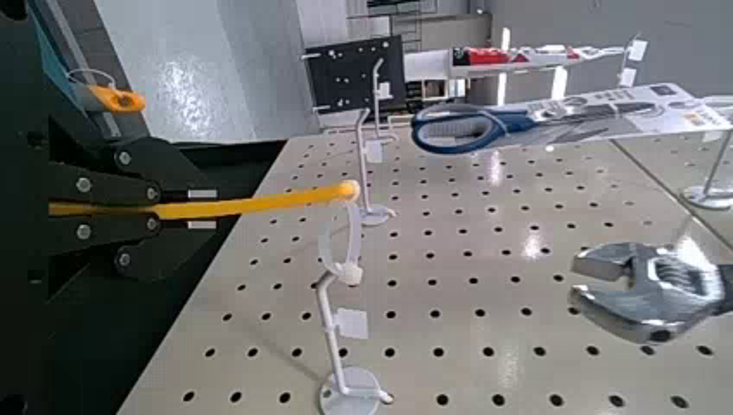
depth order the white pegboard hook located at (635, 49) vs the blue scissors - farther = the white pegboard hook
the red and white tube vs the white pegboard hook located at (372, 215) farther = the red and white tube
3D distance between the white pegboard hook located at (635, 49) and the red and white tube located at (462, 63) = 19 cm
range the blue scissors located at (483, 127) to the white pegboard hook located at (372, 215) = 12 cm
